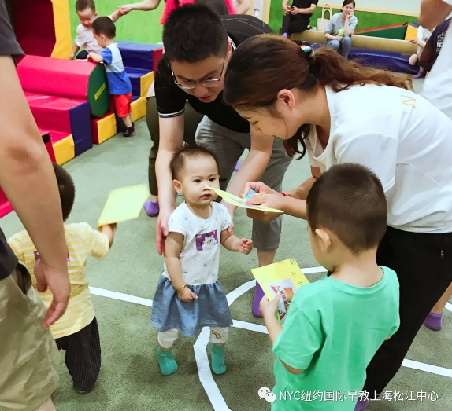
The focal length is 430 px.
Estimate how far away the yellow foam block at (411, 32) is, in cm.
820.3
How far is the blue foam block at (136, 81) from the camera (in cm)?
462.1
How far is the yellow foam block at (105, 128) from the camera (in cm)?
415.2
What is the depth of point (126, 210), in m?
1.69
